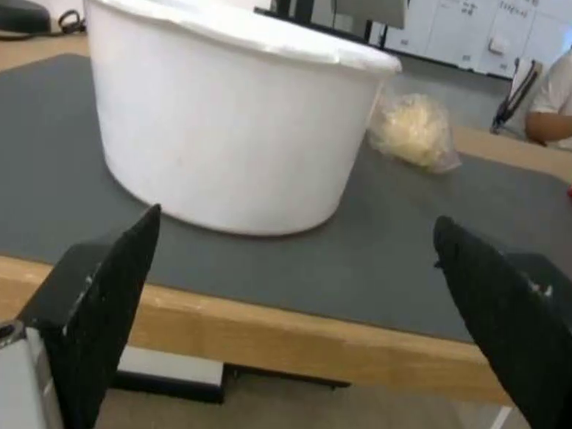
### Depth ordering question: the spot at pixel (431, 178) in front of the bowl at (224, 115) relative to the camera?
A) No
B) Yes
A

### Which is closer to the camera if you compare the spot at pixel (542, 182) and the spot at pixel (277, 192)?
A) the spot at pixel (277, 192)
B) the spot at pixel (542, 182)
A

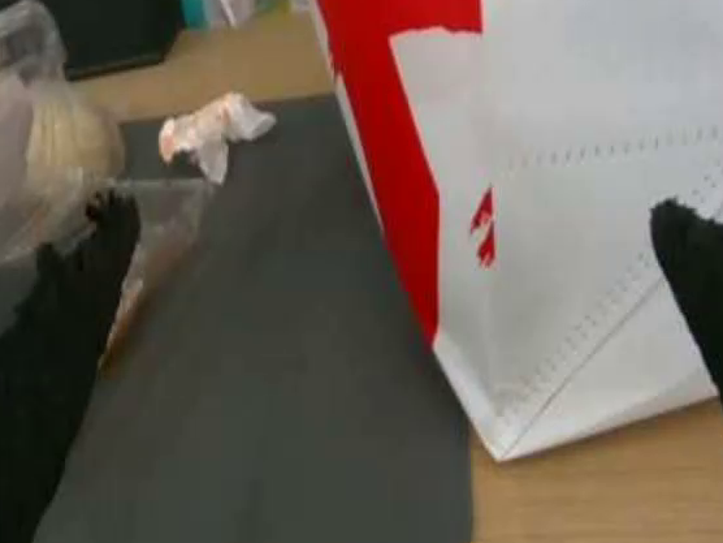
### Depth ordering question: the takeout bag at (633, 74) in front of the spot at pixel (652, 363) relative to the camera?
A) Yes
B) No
A

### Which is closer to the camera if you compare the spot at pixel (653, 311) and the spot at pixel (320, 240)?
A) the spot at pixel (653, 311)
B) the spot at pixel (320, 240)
A

